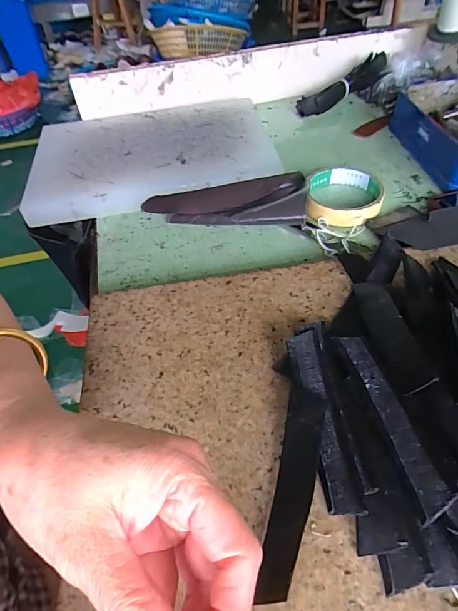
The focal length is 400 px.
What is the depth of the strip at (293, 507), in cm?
23.0
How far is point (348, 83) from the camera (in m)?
0.592
